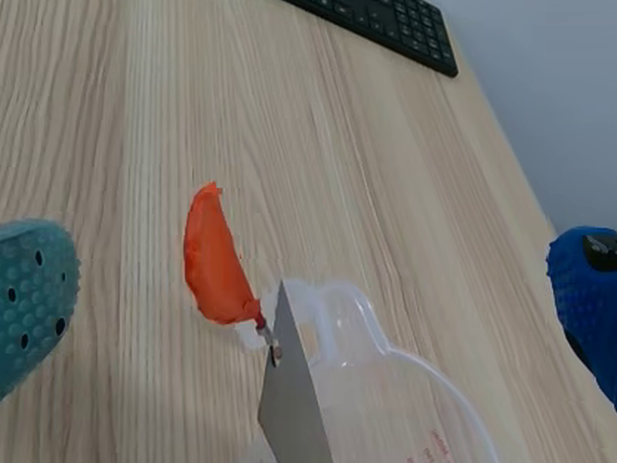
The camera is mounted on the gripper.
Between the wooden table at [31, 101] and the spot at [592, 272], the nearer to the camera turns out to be the spot at [592, 272].
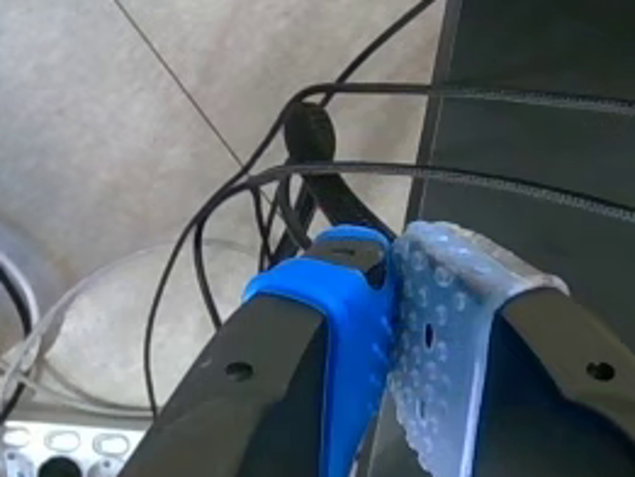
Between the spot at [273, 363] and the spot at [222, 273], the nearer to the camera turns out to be the spot at [273, 363].
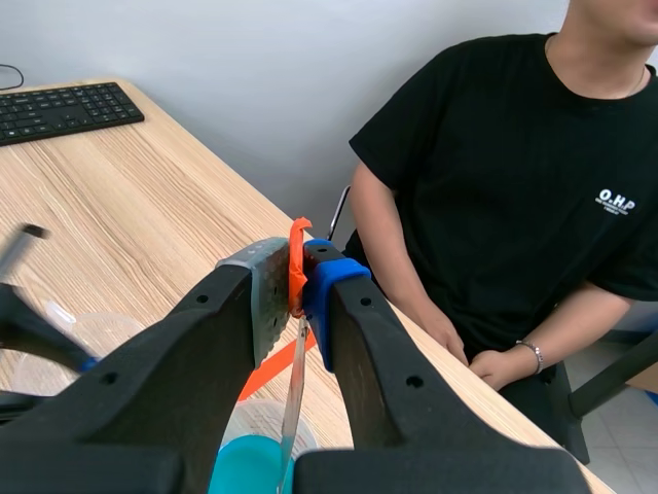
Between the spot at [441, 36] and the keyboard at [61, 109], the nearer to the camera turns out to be the keyboard at [61, 109].
